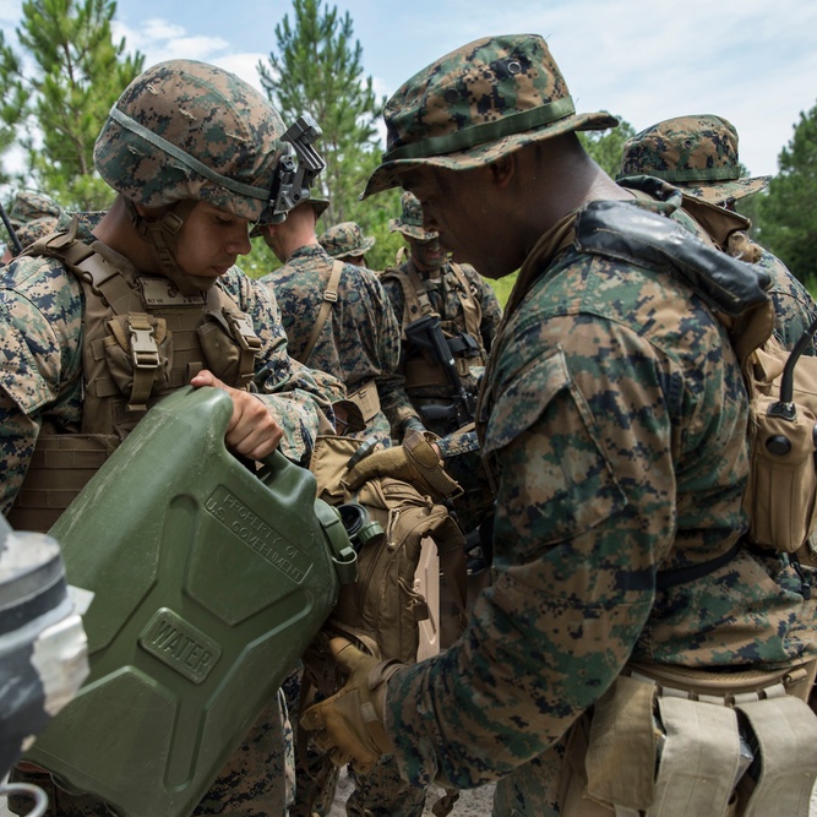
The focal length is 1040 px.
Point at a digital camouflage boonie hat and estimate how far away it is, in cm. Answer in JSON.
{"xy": [479, 108], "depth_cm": 117.9}
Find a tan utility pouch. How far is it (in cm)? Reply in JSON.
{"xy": [789, 448], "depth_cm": 113.4}
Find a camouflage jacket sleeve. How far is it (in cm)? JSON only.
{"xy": [595, 544], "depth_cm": 101.7}
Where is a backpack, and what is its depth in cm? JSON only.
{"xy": [380, 559], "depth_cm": 134.6}
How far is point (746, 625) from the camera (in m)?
1.15
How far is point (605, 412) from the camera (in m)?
1.01
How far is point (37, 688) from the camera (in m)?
0.71
